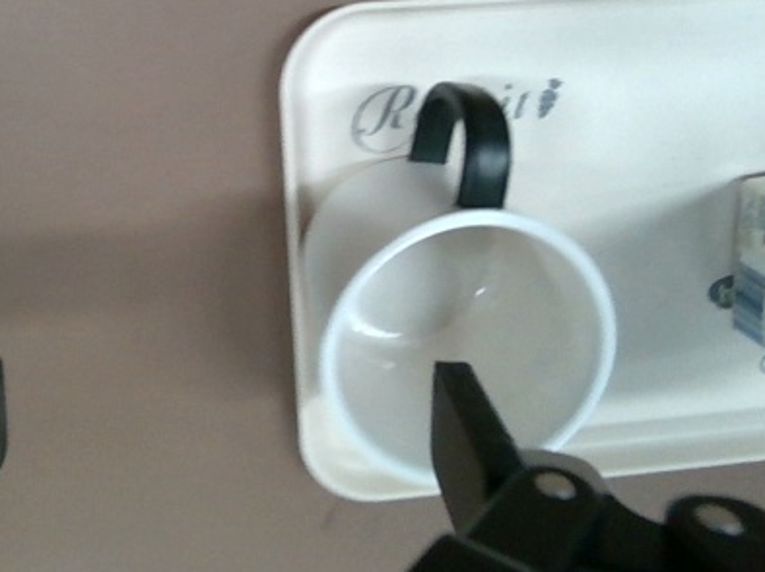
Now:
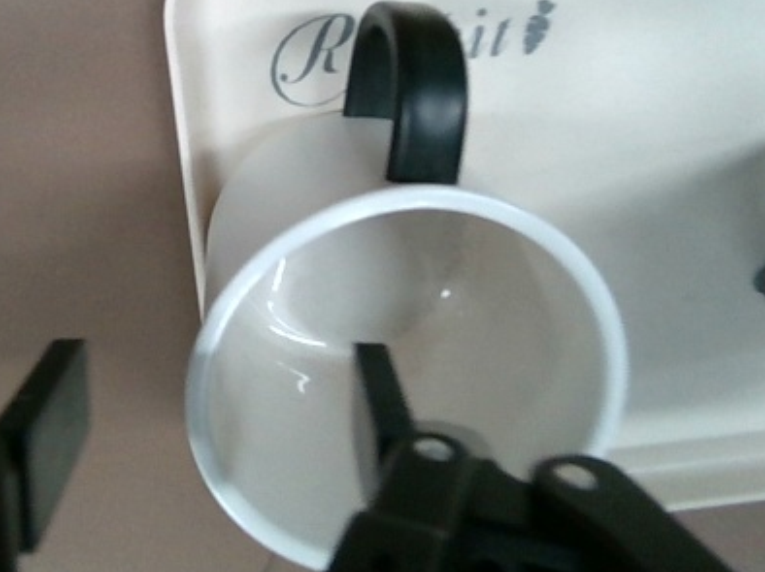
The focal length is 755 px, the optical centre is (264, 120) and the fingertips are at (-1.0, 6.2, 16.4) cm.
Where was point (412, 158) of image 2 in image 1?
[473, 191]
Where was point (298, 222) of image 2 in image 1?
[395, 238]
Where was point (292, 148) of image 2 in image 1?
[371, 183]
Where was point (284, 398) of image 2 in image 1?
[364, 380]
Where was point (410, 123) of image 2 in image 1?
[473, 167]
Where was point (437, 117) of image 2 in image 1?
[491, 164]
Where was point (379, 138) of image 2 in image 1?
[442, 177]
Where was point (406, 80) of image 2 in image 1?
[471, 140]
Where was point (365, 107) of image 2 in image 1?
[427, 155]
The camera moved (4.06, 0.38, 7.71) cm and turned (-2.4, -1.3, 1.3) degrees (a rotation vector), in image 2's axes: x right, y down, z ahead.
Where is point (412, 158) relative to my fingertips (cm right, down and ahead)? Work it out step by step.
In image 1: (473, 191)
Lens distortion: small
Corrected for the turn = (473, 191) rotated by (2.4, 1.3, -1.3) degrees = (492, 155)
Disparity in x = 492 - 412 = 80 px
Pixels from centre = 492 - 264 = 228 px
Depth = (focal length · move right - pixels from centre · move ahead) / disparity = (755 · 4.06 - 228 · 7.71) / 80 = (3065.3 - 1757.88) / 80 = 1307.42 / 80 = 16.3 cm
Right of the camera = (x - centre x) · depth / focal length = (412 - 264) · 16.3 / 755 = 3.2 cm
Down from the camera = (y - centre y) · depth / focal length = (158 - 120) · 16.3 / 755 = 0.8 cm
From the fingertips = (right, down, depth) - fingertips = (3.2, 0.8, 16.3) - (-1.0, 6.2, 16.4) = (4.2, -5.4, -0.1) cm
Is that point where the fingertips would close? no
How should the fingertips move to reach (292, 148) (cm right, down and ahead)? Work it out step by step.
In image 1: (371, 183)
Lens distortion: small
Corrected for the turn = (371, 183) rotated by (2.4, 1.3, -1.3) degrees = (389, 149)
Disparity in x = 389 - 292 = 97 px
Pixels from centre = 389 - 264 = 125 px
Depth = (focal length · move right - pixels from centre · move ahead) / disparity = (755 · 4.06 - 125 · 7.71) / 97 = (3065.3 - 963.75) / 97 = 2101.55 / 97 = 21.7 cm
Right of the camera = (x - centre x) · depth / focal length = (292 - 264) · 21.7 / 755 = 0.8 cm
Down from the camera = (y - centre y) · depth / focal length = (148 - 120) · 21.7 / 755 = 0.8 cm
From the fingertips = (right, down, depth) - fingertips = (0.8, 0.8, 21.7) - (-1.0, 6.2, 16.4) = (1.8, -5.4, 5.3) cm
Is that point where the fingertips would close? no
